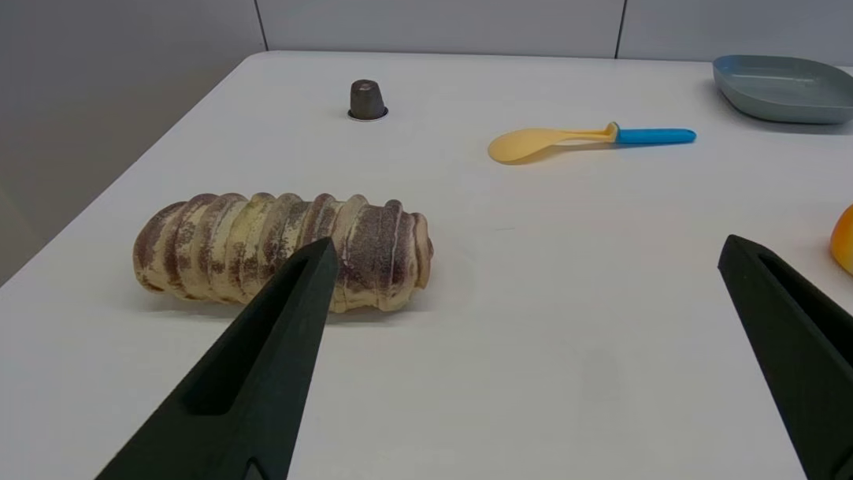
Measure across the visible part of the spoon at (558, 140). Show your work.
Real size ~ 15.5 cm
Opposite edges: (487, 149), (671, 128)
Size in pixels = sqrt((671 - 487)**2 + (149 - 128)**2) = 185 px
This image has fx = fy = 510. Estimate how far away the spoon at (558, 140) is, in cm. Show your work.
Depth = focal length * real size / size in pixels = 510 * 15.5 / 185 = 42.7 cm
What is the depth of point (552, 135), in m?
0.403
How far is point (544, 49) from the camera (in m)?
0.575
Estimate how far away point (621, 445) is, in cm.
21.2
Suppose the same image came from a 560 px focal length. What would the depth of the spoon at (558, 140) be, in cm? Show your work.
Depth = focal length * real size / size in pixels = 560 * 15.5 / 185 = 46.9 cm
